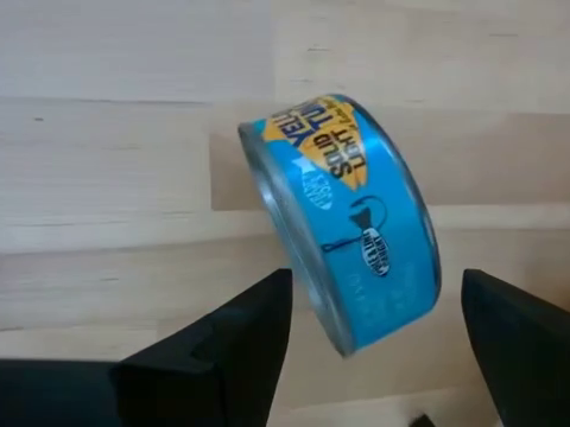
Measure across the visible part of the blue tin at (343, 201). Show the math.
True size ≈ 7.0 cm
Edges: (299, 105), (401, 327)
Size in the image = √((401 - 299)² + (327 - 105)²) = 244 px
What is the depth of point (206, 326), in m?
0.067
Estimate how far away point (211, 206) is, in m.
0.169
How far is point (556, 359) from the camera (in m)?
0.062
